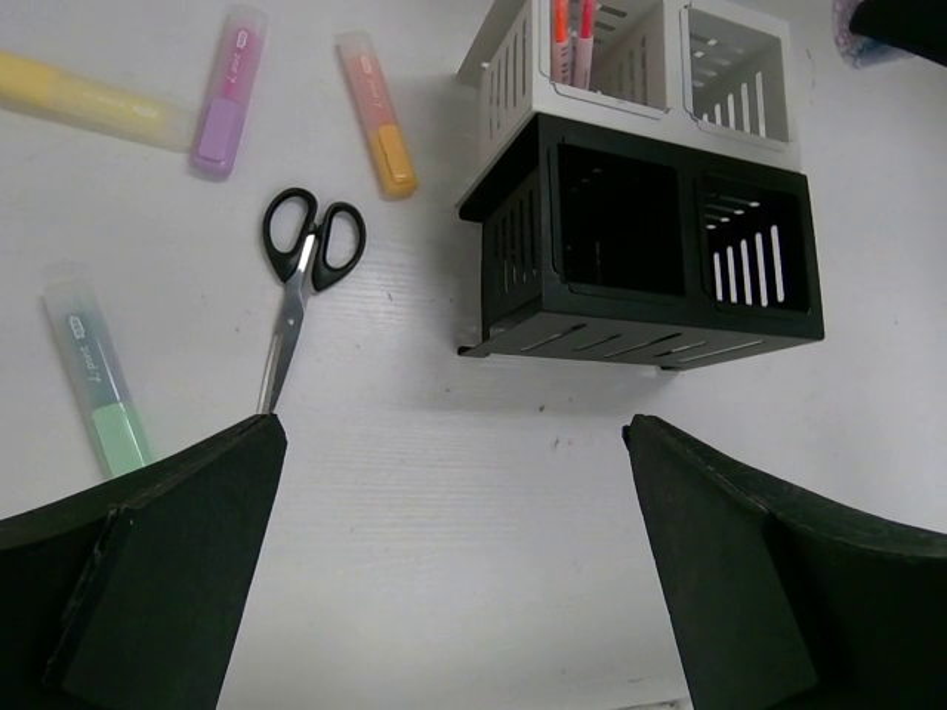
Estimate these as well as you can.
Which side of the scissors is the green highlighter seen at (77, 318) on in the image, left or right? left
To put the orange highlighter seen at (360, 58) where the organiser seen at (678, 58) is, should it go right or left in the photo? right
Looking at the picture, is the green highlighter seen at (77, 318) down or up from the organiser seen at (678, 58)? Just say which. down
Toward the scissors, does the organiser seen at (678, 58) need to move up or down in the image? down
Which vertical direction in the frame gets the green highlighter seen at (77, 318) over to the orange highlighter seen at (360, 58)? up
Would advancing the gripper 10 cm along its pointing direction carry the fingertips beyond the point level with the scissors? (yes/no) no
